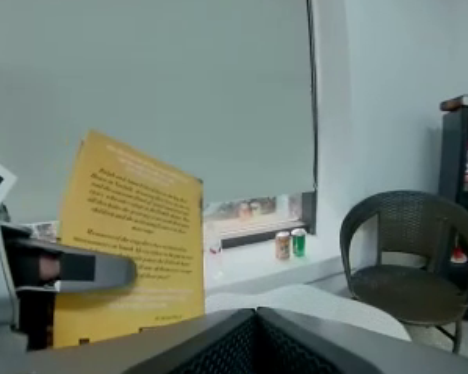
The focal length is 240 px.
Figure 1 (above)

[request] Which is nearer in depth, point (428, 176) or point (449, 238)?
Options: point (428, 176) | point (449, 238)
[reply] point (449, 238)
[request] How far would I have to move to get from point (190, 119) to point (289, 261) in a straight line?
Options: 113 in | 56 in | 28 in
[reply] 28 in
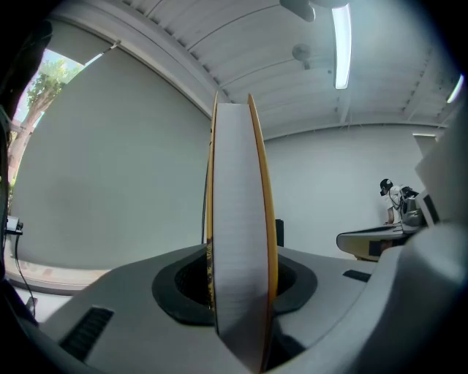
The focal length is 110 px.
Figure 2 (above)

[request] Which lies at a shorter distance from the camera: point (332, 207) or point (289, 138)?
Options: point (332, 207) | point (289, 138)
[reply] point (332, 207)
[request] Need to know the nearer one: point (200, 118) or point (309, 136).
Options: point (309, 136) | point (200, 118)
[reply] point (200, 118)
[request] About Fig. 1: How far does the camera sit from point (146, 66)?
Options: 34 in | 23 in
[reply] 34 in
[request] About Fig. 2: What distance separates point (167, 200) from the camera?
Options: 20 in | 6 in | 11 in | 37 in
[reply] 37 in
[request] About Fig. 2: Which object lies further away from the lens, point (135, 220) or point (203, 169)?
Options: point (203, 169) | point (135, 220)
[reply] point (203, 169)
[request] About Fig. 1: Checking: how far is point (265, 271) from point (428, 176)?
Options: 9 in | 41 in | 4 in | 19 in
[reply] 41 in
